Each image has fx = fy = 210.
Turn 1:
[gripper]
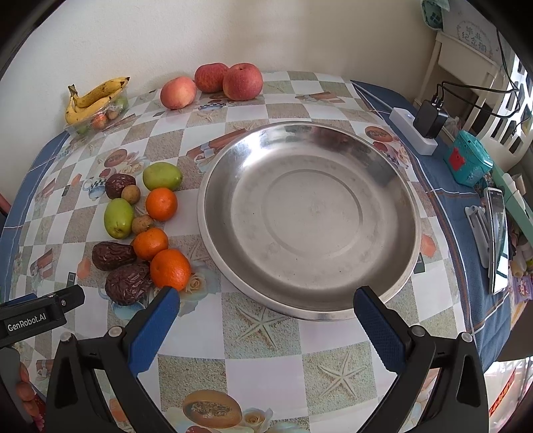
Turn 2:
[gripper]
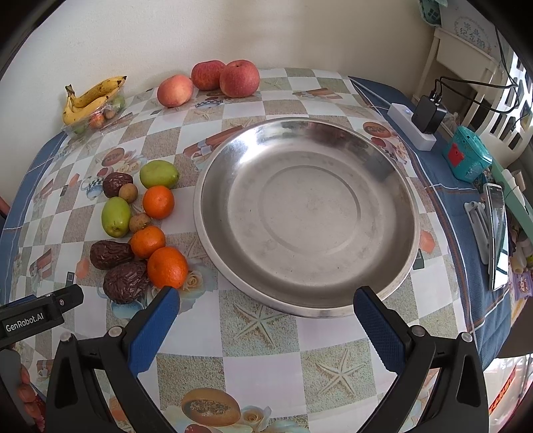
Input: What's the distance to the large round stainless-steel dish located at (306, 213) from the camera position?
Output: 8.4 in
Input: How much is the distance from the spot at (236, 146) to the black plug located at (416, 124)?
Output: 12.9 in
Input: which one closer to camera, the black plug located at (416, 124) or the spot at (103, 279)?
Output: the spot at (103, 279)
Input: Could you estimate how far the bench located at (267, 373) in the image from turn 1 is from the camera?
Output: 5.6 in
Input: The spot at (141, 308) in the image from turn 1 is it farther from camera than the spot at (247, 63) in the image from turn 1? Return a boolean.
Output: false
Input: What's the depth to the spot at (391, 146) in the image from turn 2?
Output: 10.0 in
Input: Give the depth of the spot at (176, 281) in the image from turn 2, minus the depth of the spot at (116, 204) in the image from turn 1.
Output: -1.0 in
